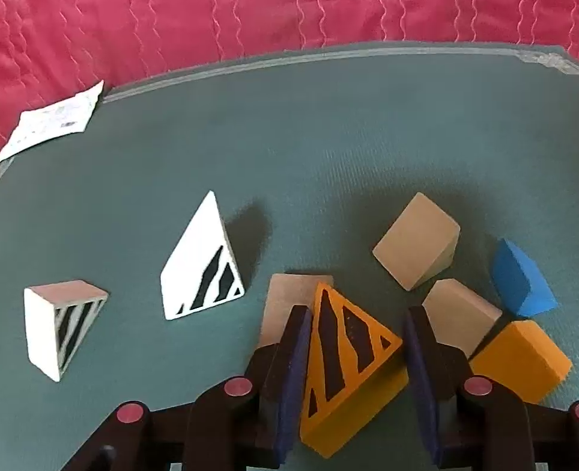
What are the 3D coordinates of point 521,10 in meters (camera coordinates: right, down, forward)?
(0.297, -0.306, 0.357)

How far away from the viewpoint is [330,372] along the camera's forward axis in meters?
0.11

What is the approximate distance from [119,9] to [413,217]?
42.2 cm

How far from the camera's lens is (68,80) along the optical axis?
0.40 meters

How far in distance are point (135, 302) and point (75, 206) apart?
0.404 feet

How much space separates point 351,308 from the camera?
0.12 m

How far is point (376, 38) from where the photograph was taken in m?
0.40

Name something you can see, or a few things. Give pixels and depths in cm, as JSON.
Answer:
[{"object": "orange striped wedge", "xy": [351, 366], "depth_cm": 10.7}]

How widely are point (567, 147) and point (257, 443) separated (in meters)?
0.29

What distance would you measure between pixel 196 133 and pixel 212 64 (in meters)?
0.17

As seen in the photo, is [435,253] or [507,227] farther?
[507,227]

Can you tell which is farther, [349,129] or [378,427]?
[349,129]

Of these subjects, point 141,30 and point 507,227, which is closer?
point 507,227

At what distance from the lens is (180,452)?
2.91 inches

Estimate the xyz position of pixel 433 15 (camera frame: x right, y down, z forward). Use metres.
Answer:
(0.168, -0.275, 0.376)

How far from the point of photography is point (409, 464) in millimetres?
112

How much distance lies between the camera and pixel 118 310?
0.18m

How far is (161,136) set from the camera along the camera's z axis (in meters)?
0.30
